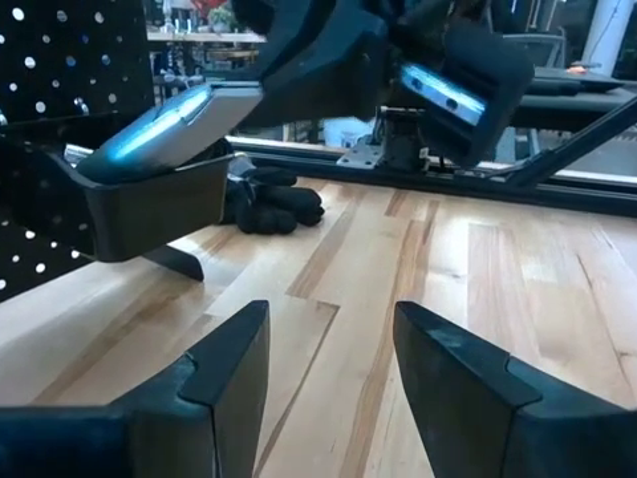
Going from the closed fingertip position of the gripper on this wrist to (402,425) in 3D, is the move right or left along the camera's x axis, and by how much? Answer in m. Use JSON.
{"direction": "right", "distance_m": 0.039}

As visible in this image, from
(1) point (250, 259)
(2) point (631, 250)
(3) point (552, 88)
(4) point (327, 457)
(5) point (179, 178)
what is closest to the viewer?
(4) point (327, 457)

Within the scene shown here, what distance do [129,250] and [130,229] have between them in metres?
0.012

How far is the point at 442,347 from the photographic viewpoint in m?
0.080

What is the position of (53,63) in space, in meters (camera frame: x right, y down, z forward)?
(-0.168, -0.112, 0.262)

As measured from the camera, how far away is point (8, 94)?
244 millimetres

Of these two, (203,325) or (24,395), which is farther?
(203,325)

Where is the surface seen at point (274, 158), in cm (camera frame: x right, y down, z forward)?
(-6.3, -11.1, 59.6)

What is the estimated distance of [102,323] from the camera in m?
0.281

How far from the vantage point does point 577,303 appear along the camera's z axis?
330 millimetres

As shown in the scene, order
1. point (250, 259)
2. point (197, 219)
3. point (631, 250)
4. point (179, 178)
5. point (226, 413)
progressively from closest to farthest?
point (226, 413), point (179, 178), point (197, 219), point (250, 259), point (631, 250)

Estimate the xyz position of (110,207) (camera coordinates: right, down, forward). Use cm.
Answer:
(-9.8, -1.5, 19.7)

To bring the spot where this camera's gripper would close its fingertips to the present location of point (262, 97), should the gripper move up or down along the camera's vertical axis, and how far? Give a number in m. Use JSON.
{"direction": "up", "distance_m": 0.084}

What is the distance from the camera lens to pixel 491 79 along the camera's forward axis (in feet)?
0.601

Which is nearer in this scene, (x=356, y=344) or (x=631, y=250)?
(x=356, y=344)

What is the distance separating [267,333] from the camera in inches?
3.74

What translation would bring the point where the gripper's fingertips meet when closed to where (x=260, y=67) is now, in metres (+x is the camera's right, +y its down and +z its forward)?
(-0.031, -0.100, 0.090)

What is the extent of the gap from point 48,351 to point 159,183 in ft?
0.448

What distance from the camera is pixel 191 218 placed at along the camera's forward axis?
241 mm

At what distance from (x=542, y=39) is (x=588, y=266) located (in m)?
2.099

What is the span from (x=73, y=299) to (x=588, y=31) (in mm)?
5453

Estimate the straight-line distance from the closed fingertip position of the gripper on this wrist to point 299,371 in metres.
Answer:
0.153

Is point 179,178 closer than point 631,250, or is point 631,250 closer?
point 179,178

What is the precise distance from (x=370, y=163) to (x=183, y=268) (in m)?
0.317

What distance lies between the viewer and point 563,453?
0.051 meters

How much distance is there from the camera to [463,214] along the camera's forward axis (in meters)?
0.483

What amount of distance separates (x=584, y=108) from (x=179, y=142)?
0.915m
